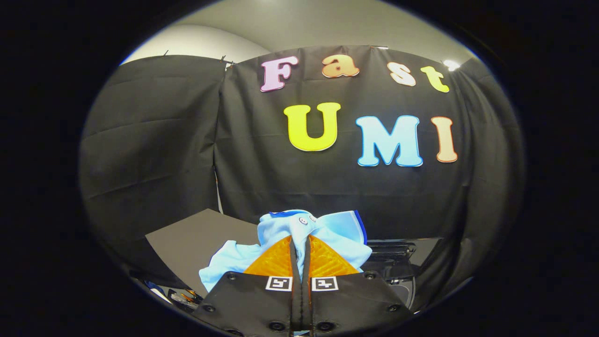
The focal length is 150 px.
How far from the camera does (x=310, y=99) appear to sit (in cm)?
78.9

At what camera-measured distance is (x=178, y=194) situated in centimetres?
64.1

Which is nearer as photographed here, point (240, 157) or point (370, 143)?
point (370, 143)

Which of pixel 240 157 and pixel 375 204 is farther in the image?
pixel 240 157

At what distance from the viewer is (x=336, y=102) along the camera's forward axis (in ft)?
2.455

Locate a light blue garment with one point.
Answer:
(323, 230)

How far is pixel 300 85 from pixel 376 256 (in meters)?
1.001

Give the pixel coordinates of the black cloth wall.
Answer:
[155,140]

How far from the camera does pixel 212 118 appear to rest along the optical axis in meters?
0.793

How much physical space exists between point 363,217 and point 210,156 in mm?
1009

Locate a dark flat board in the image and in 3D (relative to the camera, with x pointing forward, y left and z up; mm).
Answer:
[196,243], at (285, 277, -204)

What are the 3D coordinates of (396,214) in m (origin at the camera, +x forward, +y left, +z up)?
(0.714, -0.516, -0.252)

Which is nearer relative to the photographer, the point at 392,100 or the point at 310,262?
the point at 310,262

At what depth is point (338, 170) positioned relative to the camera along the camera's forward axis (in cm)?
80.5

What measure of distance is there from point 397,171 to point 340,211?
0.405 metres

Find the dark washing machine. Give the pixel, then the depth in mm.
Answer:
(398, 264), 262 mm

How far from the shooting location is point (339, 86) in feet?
2.376

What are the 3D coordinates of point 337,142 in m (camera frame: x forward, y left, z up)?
(0.786, -0.183, 0.196)

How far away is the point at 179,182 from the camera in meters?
0.647

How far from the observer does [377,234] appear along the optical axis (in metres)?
0.772

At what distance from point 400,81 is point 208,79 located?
123.1cm
